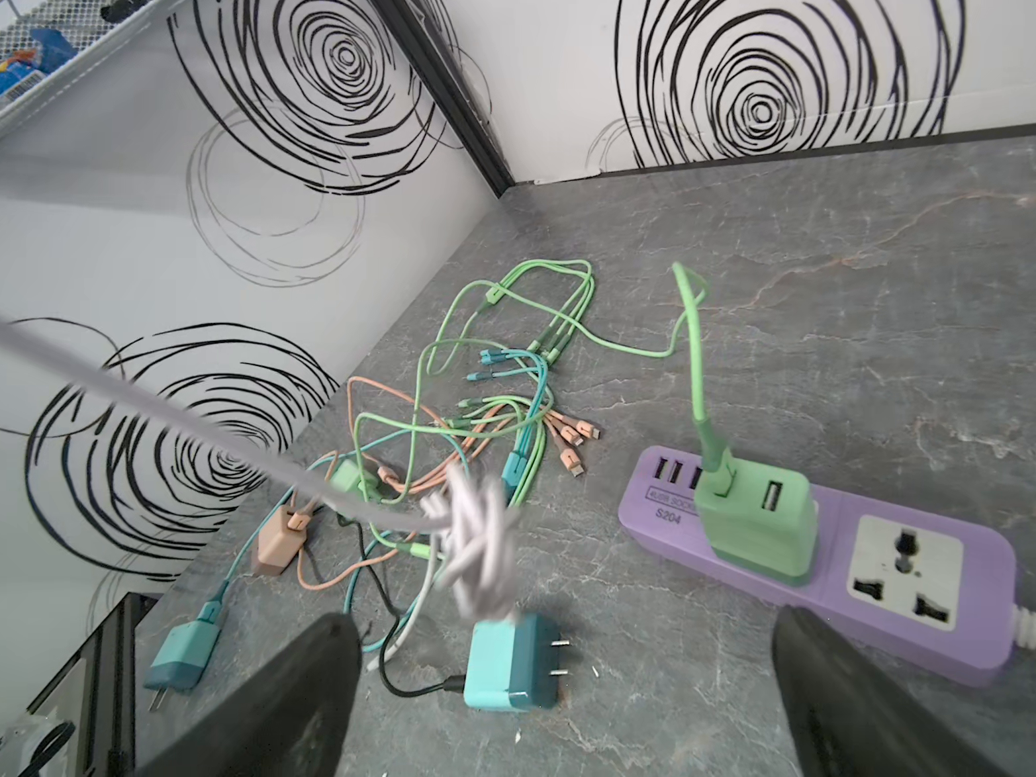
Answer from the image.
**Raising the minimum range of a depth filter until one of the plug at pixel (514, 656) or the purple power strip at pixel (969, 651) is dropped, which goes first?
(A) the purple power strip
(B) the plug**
A

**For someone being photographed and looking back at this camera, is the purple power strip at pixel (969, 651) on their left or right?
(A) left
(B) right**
A

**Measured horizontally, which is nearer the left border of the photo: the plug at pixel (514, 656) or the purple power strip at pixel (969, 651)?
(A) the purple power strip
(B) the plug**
B

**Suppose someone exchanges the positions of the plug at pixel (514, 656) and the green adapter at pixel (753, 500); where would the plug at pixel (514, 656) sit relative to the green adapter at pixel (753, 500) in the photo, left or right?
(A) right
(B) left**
A

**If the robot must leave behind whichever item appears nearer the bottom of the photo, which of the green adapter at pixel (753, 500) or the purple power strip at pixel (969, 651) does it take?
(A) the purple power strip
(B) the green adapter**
B

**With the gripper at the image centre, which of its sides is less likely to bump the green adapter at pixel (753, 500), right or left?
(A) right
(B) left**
B

